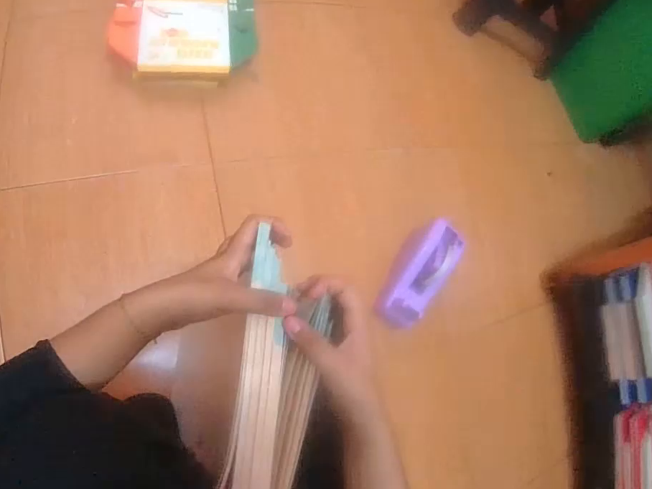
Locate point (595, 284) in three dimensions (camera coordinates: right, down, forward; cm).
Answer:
(59.8, 9.2, 84.1)

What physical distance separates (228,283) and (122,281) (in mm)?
372

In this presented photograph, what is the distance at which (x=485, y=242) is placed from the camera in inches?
36.57

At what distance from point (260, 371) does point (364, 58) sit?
80.8cm

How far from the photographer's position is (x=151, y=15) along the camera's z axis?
0.719 meters

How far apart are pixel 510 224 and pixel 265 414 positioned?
801mm

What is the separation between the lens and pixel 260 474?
0.336 m

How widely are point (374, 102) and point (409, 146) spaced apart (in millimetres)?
123

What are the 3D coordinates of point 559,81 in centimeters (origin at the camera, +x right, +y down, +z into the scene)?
(70.8, -46.4, 111.3)

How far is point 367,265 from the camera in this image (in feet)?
2.730

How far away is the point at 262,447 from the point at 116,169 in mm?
541

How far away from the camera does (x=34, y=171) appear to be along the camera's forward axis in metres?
0.622

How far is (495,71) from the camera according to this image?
3.584 ft

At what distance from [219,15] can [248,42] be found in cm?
8.2

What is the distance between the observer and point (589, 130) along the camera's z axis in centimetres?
112.3

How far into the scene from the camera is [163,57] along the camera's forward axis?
719 mm

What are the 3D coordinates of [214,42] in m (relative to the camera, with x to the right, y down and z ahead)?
(-0.204, -0.385, 0.759)

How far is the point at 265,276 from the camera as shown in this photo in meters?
0.382
